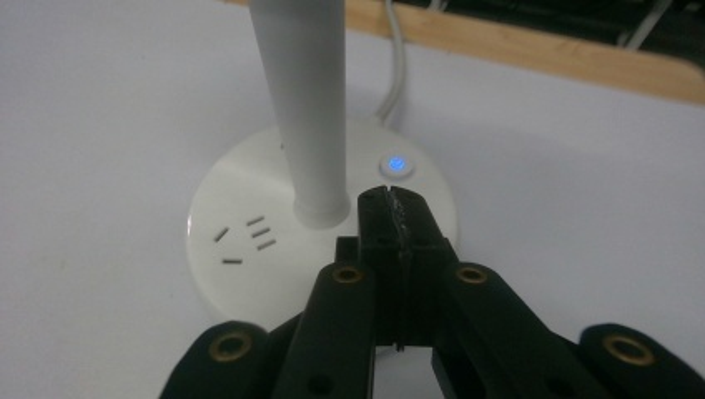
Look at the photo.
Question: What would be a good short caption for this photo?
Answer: A black gripper reaches toward a round white base with a post, a glowing button and socket slots.

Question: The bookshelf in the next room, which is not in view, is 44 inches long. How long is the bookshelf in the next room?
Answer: 44 inches

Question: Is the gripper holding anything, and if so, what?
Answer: No, its jaws are closed with nothing visible between them.

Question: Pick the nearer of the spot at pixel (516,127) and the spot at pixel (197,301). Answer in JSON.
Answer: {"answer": "spot at pixel (197,301)"}

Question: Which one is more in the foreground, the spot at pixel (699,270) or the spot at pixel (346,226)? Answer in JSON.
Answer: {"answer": "spot at pixel (346,226)"}

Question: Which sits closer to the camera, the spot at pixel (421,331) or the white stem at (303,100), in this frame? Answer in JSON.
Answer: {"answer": "spot at pixel (421,331)"}

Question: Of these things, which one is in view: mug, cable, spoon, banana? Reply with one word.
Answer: Cable

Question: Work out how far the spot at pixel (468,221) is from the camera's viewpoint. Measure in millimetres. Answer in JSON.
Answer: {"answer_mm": 190}

